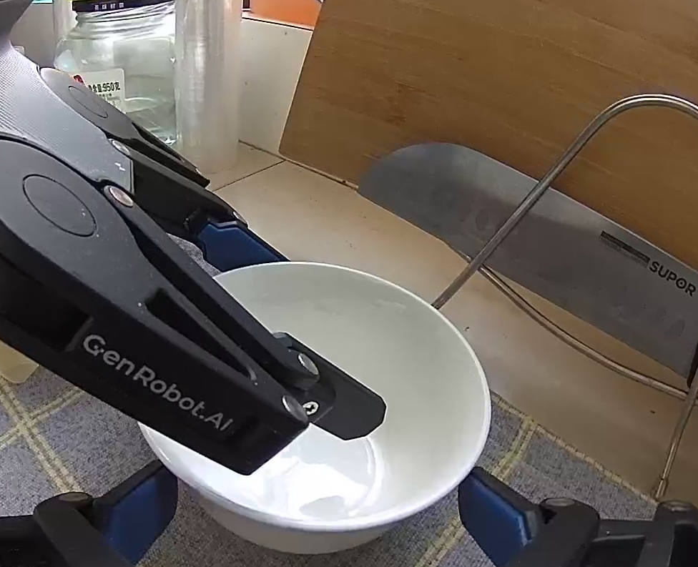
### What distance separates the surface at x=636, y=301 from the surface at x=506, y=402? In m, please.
approximately 0.075 m

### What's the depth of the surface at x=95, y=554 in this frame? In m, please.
approximately 0.065 m

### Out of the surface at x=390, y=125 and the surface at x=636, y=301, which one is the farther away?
the surface at x=390, y=125

